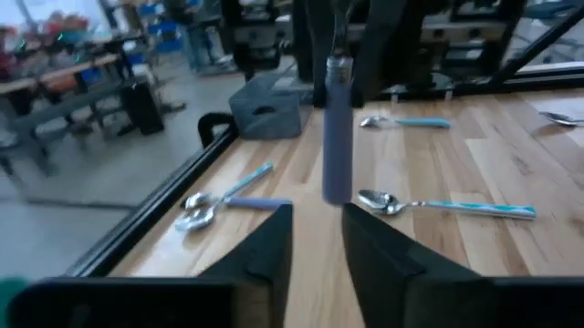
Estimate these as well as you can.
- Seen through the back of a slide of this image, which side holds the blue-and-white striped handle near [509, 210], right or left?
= left
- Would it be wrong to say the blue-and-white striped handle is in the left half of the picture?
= yes
